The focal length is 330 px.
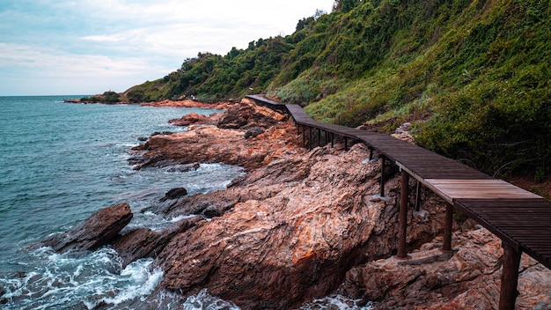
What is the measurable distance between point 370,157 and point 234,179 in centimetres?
857

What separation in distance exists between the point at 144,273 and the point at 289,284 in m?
5.04

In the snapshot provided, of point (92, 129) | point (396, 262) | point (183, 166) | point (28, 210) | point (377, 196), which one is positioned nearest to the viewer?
point (396, 262)

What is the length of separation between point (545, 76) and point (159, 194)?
18908mm

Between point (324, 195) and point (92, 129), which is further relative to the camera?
point (92, 129)

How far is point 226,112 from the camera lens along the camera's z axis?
40.8 m

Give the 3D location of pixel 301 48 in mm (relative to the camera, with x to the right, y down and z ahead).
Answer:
(4947, -20207, 63781)

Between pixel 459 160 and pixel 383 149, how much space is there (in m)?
2.57

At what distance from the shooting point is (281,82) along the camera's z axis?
62.1 meters

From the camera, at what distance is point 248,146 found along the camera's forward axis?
26844mm

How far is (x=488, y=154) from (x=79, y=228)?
16.1m

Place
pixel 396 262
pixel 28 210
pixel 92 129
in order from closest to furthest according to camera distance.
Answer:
pixel 396 262 → pixel 28 210 → pixel 92 129

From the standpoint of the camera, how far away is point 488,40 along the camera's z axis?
19328mm

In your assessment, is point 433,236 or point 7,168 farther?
point 7,168

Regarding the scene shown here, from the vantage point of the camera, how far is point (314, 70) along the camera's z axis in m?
47.0

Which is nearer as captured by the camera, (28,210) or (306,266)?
(306,266)

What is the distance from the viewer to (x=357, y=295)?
29.8 feet

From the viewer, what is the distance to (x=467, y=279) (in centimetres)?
780

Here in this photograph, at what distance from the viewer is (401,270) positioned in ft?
29.1

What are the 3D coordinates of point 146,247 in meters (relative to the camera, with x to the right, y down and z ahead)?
(-4.78, 3.44, 12.41)

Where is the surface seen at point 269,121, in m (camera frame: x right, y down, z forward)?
(-0.60, -3.47, 35.22)

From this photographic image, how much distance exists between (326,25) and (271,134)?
148 feet

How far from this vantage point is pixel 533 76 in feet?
41.3
